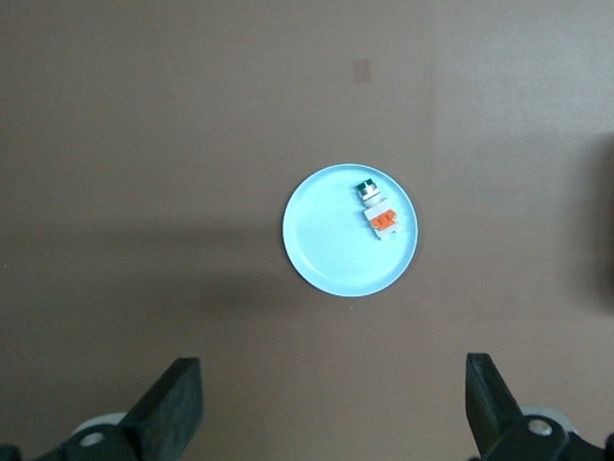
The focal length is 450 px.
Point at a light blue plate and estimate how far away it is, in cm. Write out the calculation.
Location: (332, 244)
Edge pixels: (283, 230), (417, 230)
Size in the image = 417 − 283 = 134 px
Real size ≈ 18.4 cm
Distance = focal length × real size / size in the image = 450 × 18.4 / 134 = 61.8 cm
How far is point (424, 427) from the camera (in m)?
0.659
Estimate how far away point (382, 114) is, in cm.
60.7
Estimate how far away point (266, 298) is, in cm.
64.7
